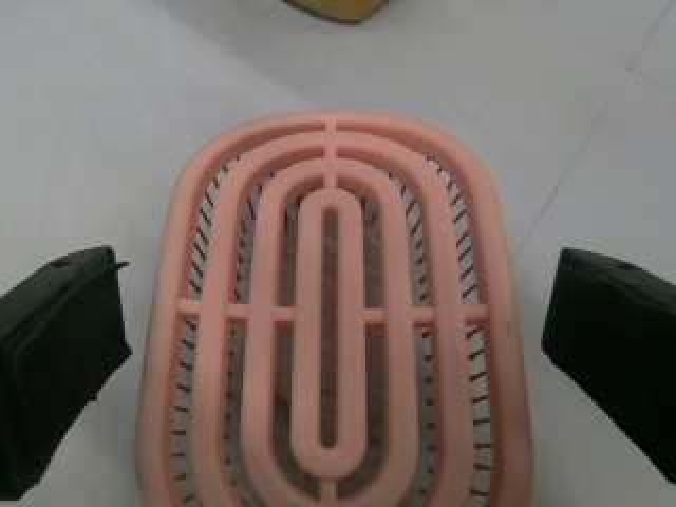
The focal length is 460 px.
foreground pick, the spot at pixel (596, 341) vs the spot at pixel (655, 123)	spot at pixel (596, 341)
camera-nearest of the spot at pixel (562, 387) and the spot at pixel (313, 324)	spot at pixel (313, 324)
the spot at pixel (448, 30) minus the spot at pixel (347, 250) depth (centimetres)	7.9
